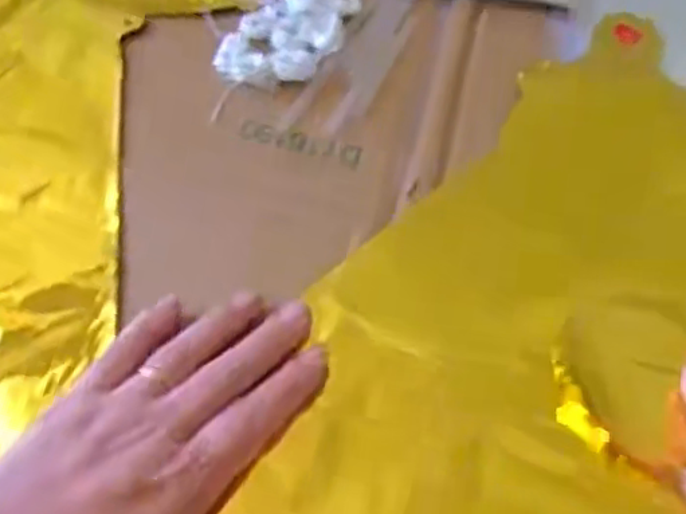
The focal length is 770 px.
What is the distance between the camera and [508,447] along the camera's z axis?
325mm

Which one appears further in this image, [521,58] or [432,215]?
[521,58]

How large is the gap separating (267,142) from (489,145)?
0.387 ft

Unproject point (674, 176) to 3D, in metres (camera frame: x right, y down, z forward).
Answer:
(0.173, -0.042, 0.398)

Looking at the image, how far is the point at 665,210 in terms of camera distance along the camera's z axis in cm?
39.0

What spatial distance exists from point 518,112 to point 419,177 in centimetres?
7.4

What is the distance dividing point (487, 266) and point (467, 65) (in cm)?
13.2

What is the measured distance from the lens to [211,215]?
1.227 ft

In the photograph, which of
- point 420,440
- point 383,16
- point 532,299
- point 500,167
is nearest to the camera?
point 420,440

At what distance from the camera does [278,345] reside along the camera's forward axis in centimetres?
33.1

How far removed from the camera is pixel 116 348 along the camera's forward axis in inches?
12.44

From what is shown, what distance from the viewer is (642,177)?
40.0 cm

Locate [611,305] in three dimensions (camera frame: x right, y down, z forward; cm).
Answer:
(12.8, 2.3, 36.7)

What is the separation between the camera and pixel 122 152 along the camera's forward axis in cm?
38.9

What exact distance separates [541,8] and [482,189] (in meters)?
0.14

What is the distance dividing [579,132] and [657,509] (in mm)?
198

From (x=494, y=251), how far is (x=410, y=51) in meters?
0.14

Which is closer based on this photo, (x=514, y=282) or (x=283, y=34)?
(x=514, y=282)

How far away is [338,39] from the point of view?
0.43 meters

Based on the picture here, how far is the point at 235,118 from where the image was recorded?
0.41m

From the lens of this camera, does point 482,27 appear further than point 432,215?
Yes

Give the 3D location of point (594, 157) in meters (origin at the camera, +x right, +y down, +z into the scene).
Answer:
(0.133, -0.053, 0.407)

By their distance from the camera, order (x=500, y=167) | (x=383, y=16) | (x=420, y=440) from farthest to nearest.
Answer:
(x=383, y=16), (x=500, y=167), (x=420, y=440)
